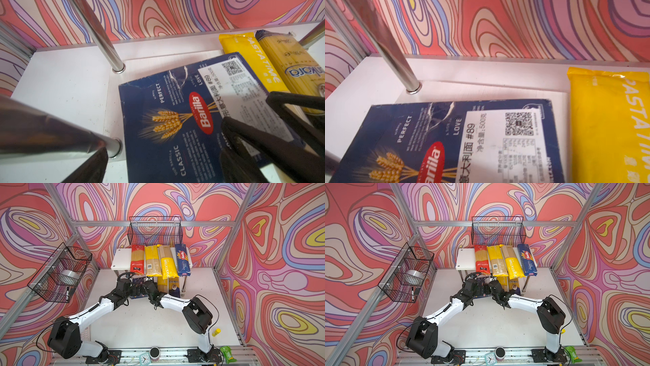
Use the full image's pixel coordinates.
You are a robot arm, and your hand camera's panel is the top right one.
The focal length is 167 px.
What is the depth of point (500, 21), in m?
0.376
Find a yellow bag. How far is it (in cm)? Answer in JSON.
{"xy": [609, 135], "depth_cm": 16.7}
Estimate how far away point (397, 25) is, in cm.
46.8
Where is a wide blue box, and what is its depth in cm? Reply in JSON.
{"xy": [421, 161], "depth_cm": 15.4}
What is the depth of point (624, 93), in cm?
19.5
